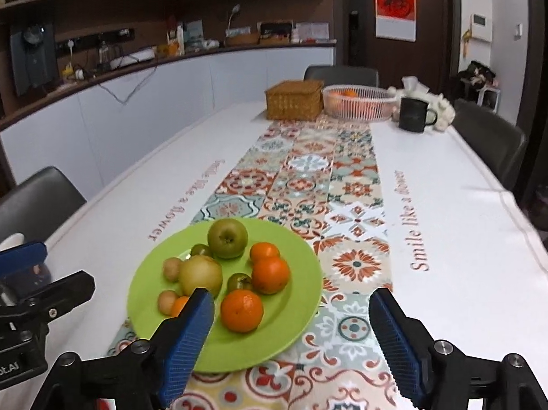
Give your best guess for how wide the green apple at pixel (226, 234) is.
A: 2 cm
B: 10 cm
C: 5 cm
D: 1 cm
C
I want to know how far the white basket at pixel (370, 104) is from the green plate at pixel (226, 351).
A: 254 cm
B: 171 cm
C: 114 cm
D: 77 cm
D
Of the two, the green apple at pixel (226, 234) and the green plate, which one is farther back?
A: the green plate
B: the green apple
B
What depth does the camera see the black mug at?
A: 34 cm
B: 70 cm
B
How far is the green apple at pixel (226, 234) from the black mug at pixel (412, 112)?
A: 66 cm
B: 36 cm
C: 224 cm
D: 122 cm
A
